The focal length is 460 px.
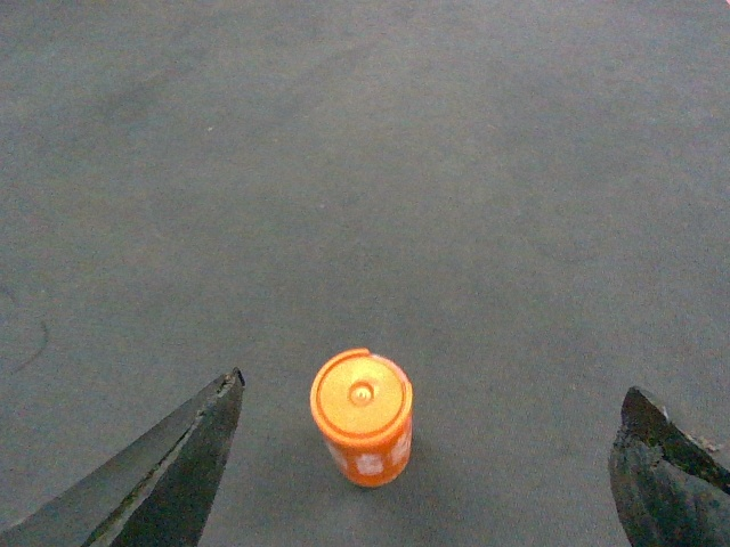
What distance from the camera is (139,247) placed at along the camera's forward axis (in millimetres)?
385

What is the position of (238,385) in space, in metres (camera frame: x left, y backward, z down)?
(0.036, -0.123, 0.028)

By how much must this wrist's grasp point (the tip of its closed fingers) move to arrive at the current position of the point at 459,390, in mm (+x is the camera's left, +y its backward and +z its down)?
(-45, -188, 44)

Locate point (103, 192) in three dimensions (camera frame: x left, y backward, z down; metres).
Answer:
(0.258, -0.435, -0.088)

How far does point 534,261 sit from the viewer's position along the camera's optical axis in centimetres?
35.7

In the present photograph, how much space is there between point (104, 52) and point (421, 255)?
0.572 meters

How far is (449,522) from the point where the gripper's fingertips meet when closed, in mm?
179

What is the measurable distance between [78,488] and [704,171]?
51.5 centimetres

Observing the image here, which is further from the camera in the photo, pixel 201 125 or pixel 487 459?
pixel 201 125

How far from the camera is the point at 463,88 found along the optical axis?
0.531 metres

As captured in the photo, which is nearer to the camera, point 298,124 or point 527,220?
point 527,220

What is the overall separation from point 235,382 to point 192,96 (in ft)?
1.742

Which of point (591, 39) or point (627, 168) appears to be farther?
point (591, 39)

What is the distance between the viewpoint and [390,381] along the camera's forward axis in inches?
8.22

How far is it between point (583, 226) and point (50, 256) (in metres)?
0.447

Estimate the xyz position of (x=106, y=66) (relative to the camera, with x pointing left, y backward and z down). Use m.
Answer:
(0.354, -0.603, -0.289)

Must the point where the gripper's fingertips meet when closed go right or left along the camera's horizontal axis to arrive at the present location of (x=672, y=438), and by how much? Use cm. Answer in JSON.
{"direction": "right", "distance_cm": 4.2}

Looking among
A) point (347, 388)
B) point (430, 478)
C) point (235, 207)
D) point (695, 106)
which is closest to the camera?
point (347, 388)

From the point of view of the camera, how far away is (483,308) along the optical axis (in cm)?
33.0

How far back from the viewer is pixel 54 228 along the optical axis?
1.328 feet

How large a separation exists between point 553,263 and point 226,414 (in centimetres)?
31.4

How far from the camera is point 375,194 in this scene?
415mm

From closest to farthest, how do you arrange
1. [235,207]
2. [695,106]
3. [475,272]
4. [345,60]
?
[475,272] → [235,207] → [695,106] → [345,60]

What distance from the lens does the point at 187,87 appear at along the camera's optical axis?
0.557m

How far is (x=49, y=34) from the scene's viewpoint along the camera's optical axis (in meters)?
0.675

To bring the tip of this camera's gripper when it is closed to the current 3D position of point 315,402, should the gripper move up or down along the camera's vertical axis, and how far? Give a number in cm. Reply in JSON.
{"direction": "down", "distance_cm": 3.1}

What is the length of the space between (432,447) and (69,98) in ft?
1.938
